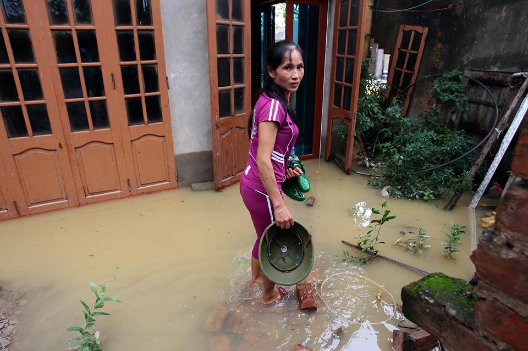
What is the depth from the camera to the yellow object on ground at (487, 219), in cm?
377.0
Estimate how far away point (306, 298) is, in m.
2.715
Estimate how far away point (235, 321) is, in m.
2.562
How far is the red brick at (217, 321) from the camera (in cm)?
258.8
